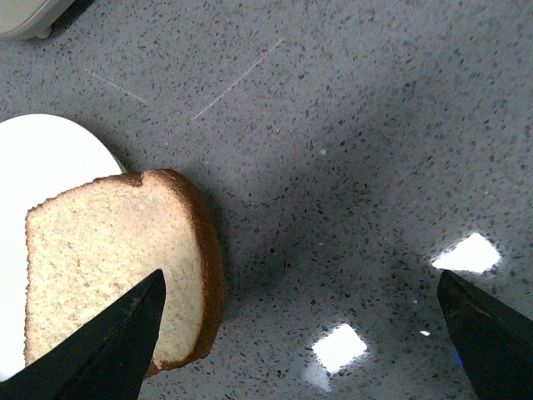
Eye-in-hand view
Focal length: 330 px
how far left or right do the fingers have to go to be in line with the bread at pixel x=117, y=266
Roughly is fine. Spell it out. Eight centimetres to the left
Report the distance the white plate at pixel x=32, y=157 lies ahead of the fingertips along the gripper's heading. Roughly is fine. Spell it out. Thirteen centimetres
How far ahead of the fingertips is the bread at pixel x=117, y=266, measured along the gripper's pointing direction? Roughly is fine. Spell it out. Five centimetres
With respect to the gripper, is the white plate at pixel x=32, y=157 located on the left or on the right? Left
